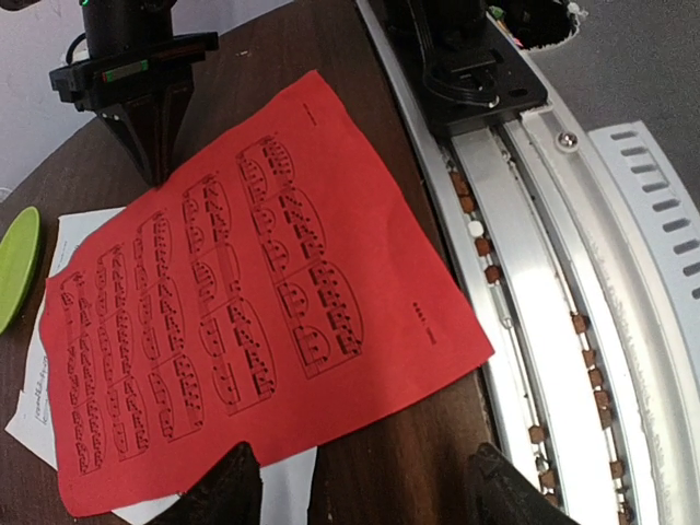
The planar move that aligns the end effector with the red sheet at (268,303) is 0.047 m to the left and 0.001 m up.
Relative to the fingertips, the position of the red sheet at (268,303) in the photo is higher.
